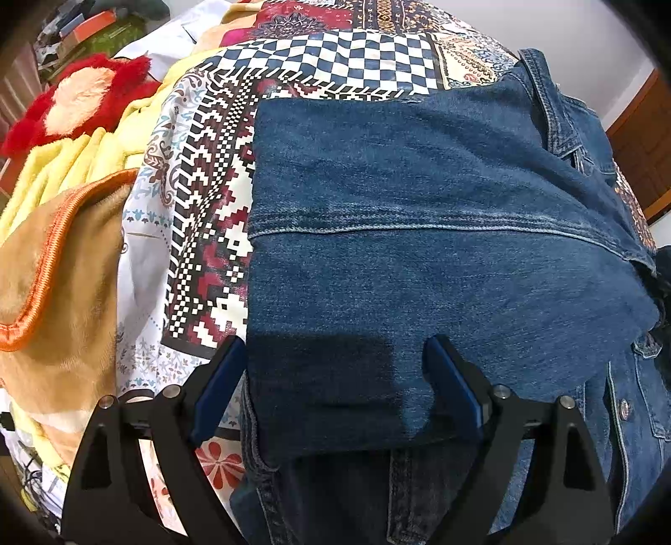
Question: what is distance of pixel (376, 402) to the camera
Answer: 10.0 centimeters

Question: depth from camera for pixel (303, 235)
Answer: 12.0 centimeters

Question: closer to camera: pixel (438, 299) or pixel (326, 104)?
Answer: pixel (438, 299)

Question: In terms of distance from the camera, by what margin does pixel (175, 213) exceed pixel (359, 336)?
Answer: 3.6 centimeters

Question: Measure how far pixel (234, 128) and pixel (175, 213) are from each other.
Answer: 7.4 centimeters

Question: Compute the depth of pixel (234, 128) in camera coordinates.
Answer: 15.5 centimeters

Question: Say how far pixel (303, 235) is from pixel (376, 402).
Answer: 8.3 centimeters

